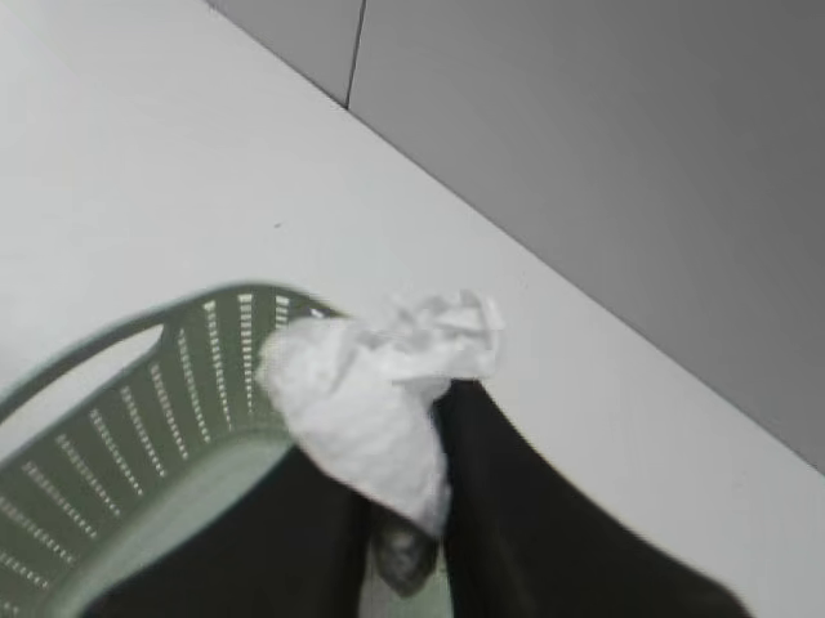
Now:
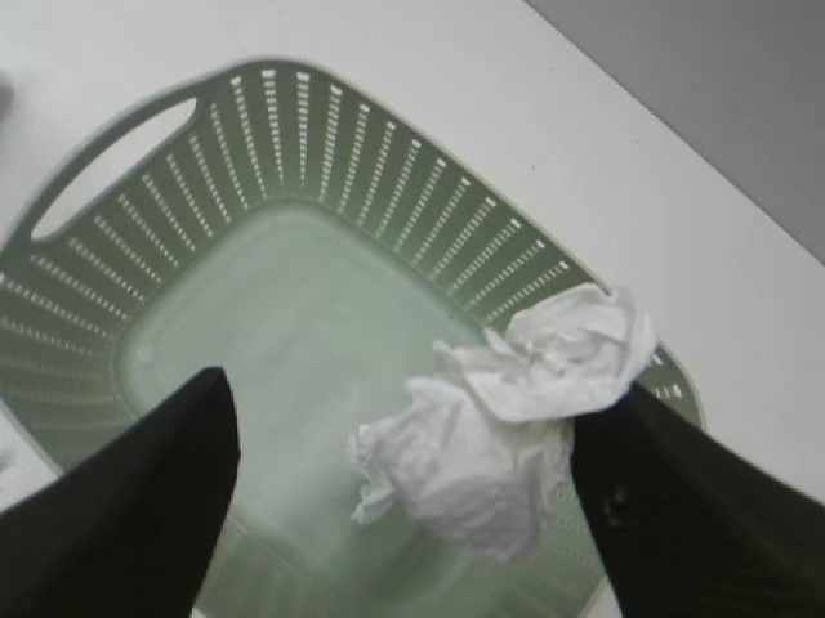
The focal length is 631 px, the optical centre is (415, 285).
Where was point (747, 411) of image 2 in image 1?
out of view
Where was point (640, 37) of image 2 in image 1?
[611, 261]
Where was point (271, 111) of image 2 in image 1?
[245, 336]
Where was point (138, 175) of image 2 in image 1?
[85, 412]
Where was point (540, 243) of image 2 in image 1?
hidden
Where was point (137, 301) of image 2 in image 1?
[64, 563]
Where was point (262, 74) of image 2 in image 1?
[238, 298]
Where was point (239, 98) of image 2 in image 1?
[211, 323]
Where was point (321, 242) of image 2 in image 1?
hidden
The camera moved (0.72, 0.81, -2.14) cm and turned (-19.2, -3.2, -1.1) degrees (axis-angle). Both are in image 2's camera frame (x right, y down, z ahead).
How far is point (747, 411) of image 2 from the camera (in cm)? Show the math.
Match in image 1: out of view, so can't triangulate
Depth ≈ 31.0 cm
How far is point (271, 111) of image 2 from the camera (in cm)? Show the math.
Match in image 1: (245, 336)
Lens distortion: small
Corrected for the turn = (245, 336) rotated by (19.2, 3.2, 1.1) degrees = (279, 119)
Parallax in x = 279 - 271 = 8 px, too small to triangulate
Depth ≈ 23.6 cm
